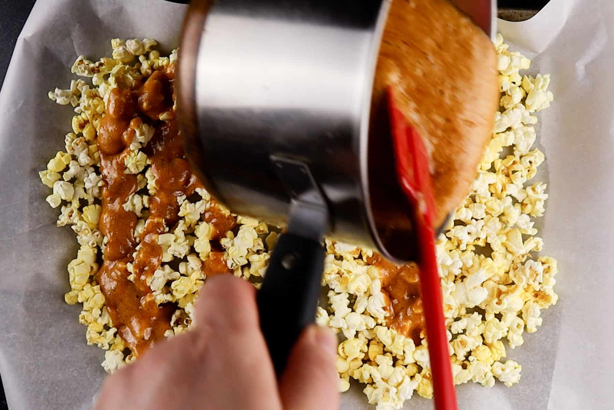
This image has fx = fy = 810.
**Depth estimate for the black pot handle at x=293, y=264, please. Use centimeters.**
Looks like 40.4 cm.

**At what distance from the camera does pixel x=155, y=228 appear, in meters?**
Approximately 0.601 m.

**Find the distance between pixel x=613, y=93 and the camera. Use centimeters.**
It's 59.1 cm away.

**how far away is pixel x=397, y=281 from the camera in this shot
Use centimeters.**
59.9 cm.

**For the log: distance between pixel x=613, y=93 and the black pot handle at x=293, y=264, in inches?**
approx 12.5 in

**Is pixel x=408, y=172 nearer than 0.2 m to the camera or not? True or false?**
false

